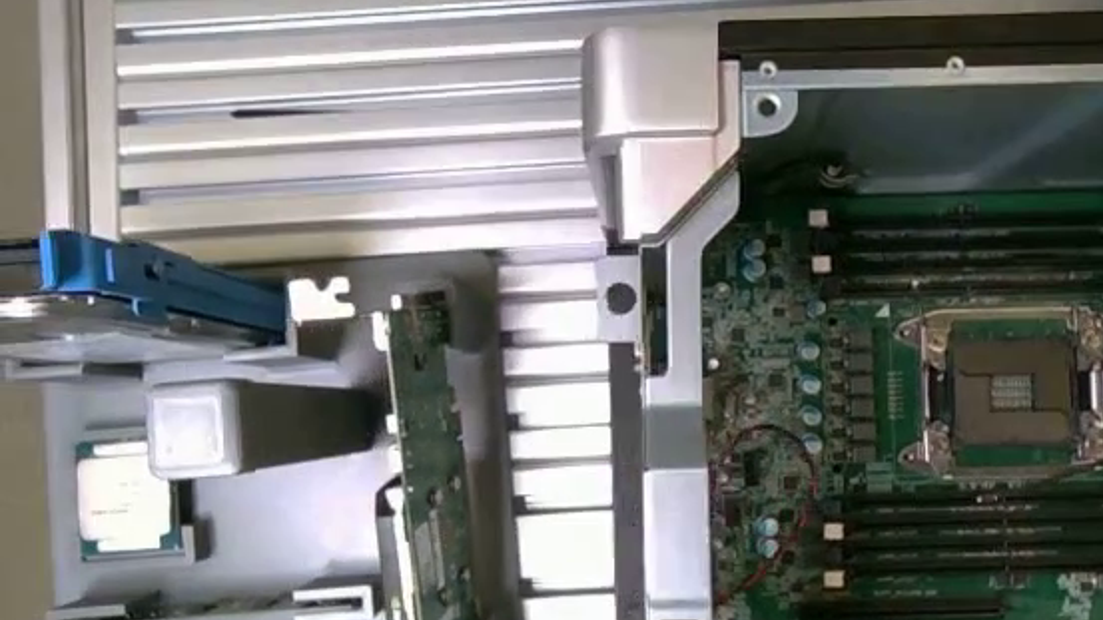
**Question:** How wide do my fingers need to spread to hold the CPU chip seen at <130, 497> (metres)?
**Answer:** approximately 0.046 metres

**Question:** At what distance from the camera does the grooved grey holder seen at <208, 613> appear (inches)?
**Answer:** approximately 14.1 inches

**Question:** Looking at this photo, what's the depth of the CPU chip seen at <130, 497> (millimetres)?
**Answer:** approximately 354 millimetres

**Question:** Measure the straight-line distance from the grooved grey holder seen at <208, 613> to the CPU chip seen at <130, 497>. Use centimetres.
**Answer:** approximately 6.4 centimetres

